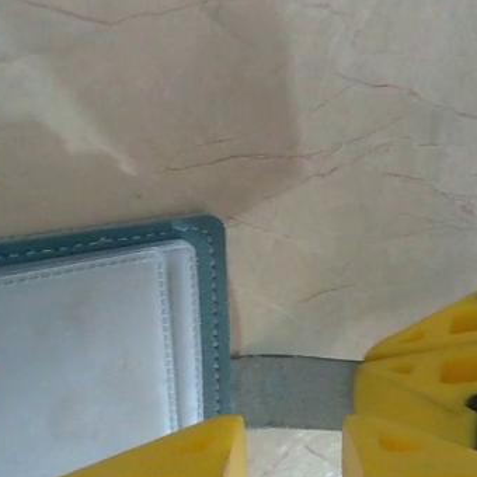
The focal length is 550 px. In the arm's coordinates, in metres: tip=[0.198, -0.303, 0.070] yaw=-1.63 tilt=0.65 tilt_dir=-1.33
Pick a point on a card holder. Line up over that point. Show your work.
Card holder: pixel (206, 305)
Going straight down, the gripper lands at: (181, 348)
Offset right in the image ~ 0.008 m
Offset up in the image ~ 0.008 m
Image right, in the arm's axes = (cos(yaw), sin(yaw)) = (cos(-1.63), sin(-1.63)) = (-0.059, -0.998)
Image up, in the arm's axes = (-sin(yaw), cos(yaw)) = (0.998, -0.059)
Move = offset right * image right + offset up * image up = 0.008 * (-0.059, -0.998) + 0.008 * (0.998, -0.059) = (0.008, -0.008) m
Target = tip + move = (0.198, -0.303) + (0.008, -0.008) = (0.206, -0.311) m
Length of the move = sqrt(0.008**2 + (-0.008)**2) = 0.011 m
Already lined up (within 0.02 m)? 0.011 < 0.02, so yes
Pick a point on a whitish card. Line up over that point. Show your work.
Whitish card: pixel (16, 375)
Going straight down, the gripper lands at: (181, 348)
Offset right in the image ~ -0.034 m
Offset up in the image ~ 0.005 m, ignoring height (the point only appears below the landing spot because of the viewpoint)
Image right, in the arm's axes = (cos(yaw), sin(yaw)) = (cos(-1.63), sin(-1.63)) = (-0.059, -0.998)
Image up, in the arm's axes = (-sin(yaw), cos(yaw)) = (0.998, -0.059)
Move = offset right * image right + offset up * image up = -0.034 * (-0.059, -0.998) + 0.005 * (0.998, -0.059) = (0.007, 0.034) m
Target = tip + move = (0.198, -0.303) + (0.007, 0.034) = (0.205, -0.269) m
Length of the move = sqrt(0.007**2 + 0.034**2) = 0.035 m
Already lined up (within 0.02 m)? 0.035 >= 0.02, so no
